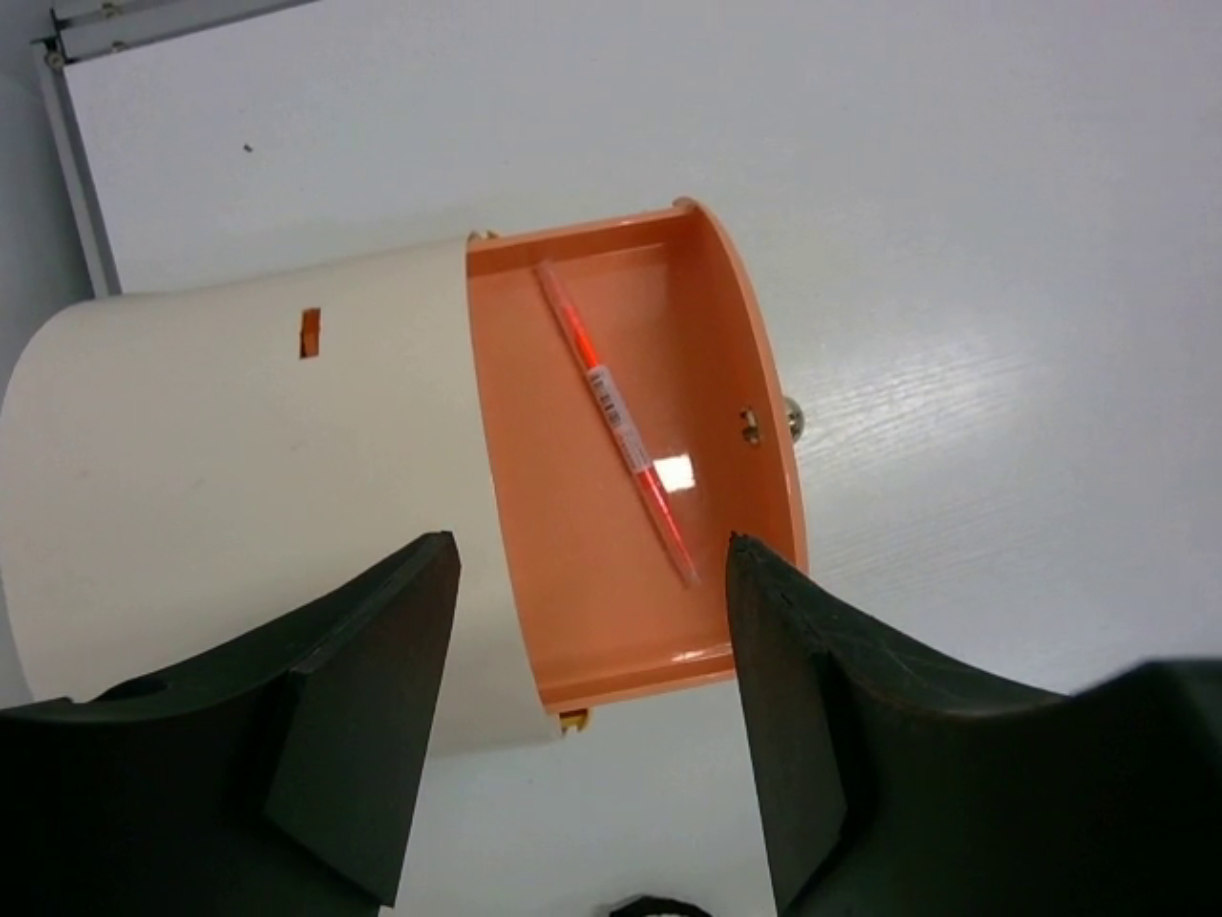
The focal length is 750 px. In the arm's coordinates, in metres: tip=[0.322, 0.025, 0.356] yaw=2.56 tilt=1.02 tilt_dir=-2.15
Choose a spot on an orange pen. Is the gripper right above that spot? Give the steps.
Orange pen: at (600, 381)
Where the gripper would land: (601, 564)
Offset right in the picture ≈ 0.000 m
Offset up in the picture ≈ 0.074 m
Picture right, in the arm's axes = (cos(yaw), sin(yaw)) = (cos(2.56), sin(2.56)) = (-0.836, 0.549)
Picture up, in the arm's axes = (-sin(yaw), cos(yaw)) = (-0.549, -0.836)
Move = offset right × picture right + offset up × picture up = 0.000 × (-0.836, 0.549) + 0.074 × (-0.549, -0.836) = (-0.041, -0.062) m
Target = tip + move = (0.322, 0.025) + (-0.041, -0.062) = (0.281, -0.037) m
Length of the move = √((-0.041)² + (-0.062)²) = 0.074 m
Lined up (within 0.02 m)? 0.074 ≥ 0.02, so no
